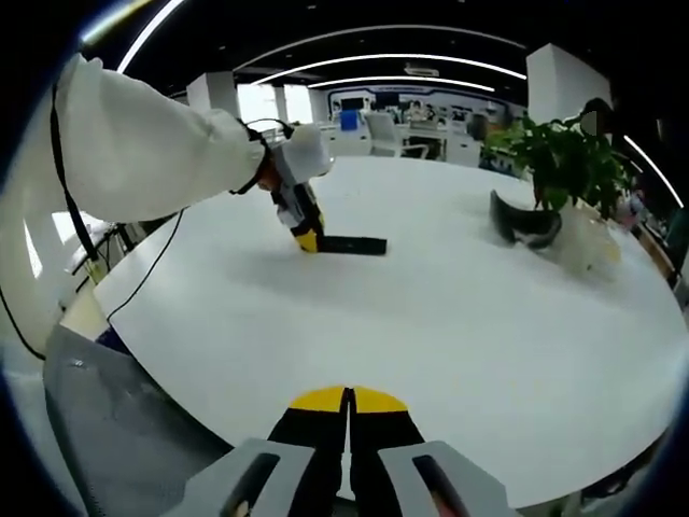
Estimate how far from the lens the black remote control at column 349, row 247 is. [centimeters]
37.4 cm
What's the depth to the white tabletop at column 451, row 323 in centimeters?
25.0 cm
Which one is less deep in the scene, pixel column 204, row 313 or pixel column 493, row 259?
pixel column 204, row 313
